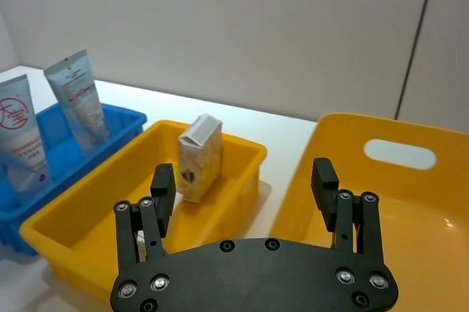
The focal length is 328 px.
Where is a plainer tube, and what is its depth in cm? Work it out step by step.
Pixel: (79, 95)
Opposite edges: (64, 112), (98, 95)
Size in pixels = sqrt((98 - 64)**2 + (112 - 95)**2) = 38 px
True size ~ 5.4 cm
Distance = focal length * true size / size in pixels = 328 * 5.4 / 38 = 46.6 cm
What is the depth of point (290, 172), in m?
0.496
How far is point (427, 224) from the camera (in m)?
0.402
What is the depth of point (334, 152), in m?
0.438
